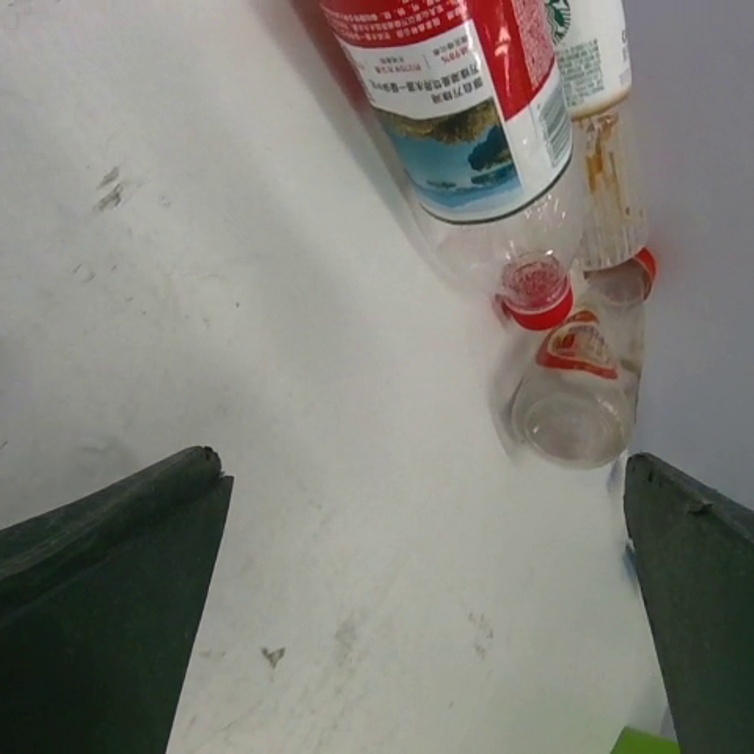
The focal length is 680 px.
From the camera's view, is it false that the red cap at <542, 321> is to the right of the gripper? no
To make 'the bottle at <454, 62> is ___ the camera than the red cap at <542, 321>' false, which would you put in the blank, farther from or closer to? farther from
